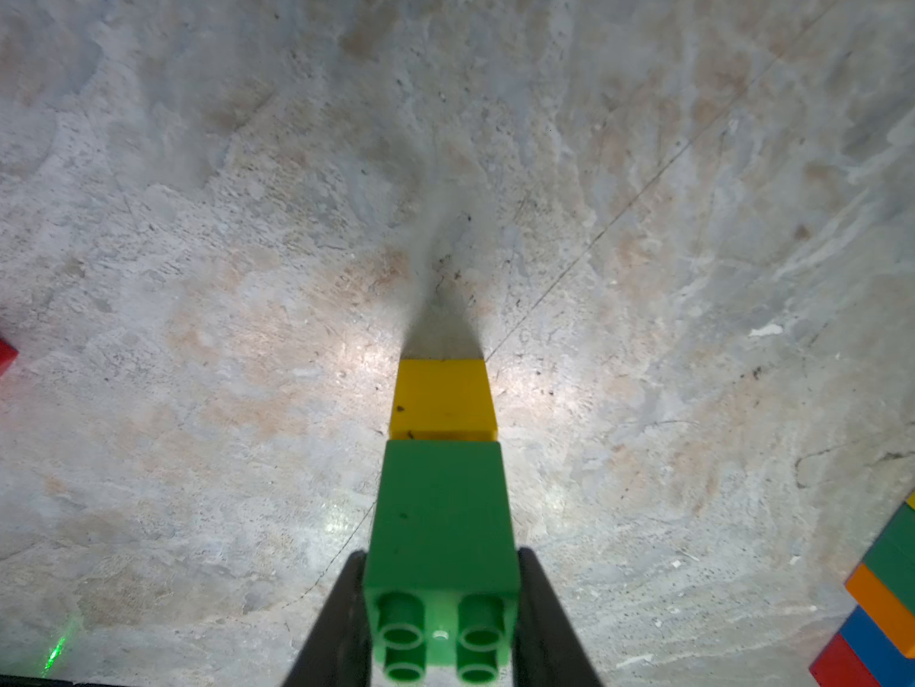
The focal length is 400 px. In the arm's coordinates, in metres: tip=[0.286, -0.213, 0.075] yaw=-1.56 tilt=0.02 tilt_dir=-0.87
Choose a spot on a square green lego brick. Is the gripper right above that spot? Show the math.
Square green lego brick: pixel (442, 566)
Going straight down, the gripper lands at: (442, 565)
Gap right in the picture: about 0.000 m
Gap up in the picture: about 0.012 m
Picture right, in the arm's axes = (cos(yaw), sin(yaw)) = (cos(-1.56), sin(-1.56)) = (0.011, -1.000)
Picture up, in the arm's axes = (-sin(yaw), cos(yaw)) = (1.000, 0.011)
Move = gap right * picture right + gap up * picture up = 0.000 * (0.011, -1.000) + 0.012 * (1.000, 0.011) = (0.012, 0.000) m
Target = tip + move = (0.286, -0.213) + (0.012, 0.000) = (0.298, -0.213) m
Length of the move = sqrt(0.012^2 + 0.000^2) = 0.012 m
Lined up (within 0.02 m)? 0.012 < 0.02, so yes
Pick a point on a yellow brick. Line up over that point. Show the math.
Yellow brick: pixel (442, 396)
Going straight down, the gripper lands at: (442, 565)
Gap right in the picture: about 0.001 m
Gap up in the picture: about 0.014 m
Picture right, in the arm's axes = (cos(yaw), sin(yaw)) = (cos(-1.56), sin(-1.56)) = (0.011, -1.000)
Picture up, in the arm's axes = (-sin(yaw), cos(yaw)) = (1.000, 0.011)
Move = gap right * picture right + gap up * picture up = 0.001 * (0.011, -1.000) + 0.014 * (1.000, 0.011) = (0.014, -0.001) m
Target = tip + move = (0.286, -0.213) + (0.014, -0.001) = (0.300, -0.214) m
Length of the move = sqrt(0.014^2 + (-0.001)^2) = 0.014 m
Already lined up (within 0.02 m)? 0.014 < 0.02, so yes
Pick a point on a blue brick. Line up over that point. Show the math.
Blue brick: pixel (873, 651)
Going straight down, the gripper lands at: (442, 565)
Gap right in the picture: about 0.225 m
Gap up in the picture: about -0.142 m
Picture right, in the arm's axes = (cos(yaw), sin(yaw)) = (cos(-1.56), sin(-1.56)) = (0.011, -1.000)
Picture up, in the arm's axes = (-sin(yaw), cos(yaw)) = (1.000, 0.011)
Move = gap right * picture right + gap up * picture up = 0.225 * (0.011, -1.000) + (-0.142) * (1.000, 0.011) = (-0.140, -0.227) m
Target = tip + move = (0.286, -0.213) + (-0.140, -0.227) = (0.146, -0.440) m
Length of the move = sqrt((-0.140)^2 + (-0.227)^2) = 0.267 m
Already lined up (within 0.02 m)? 0.267 >= 0.02, so no
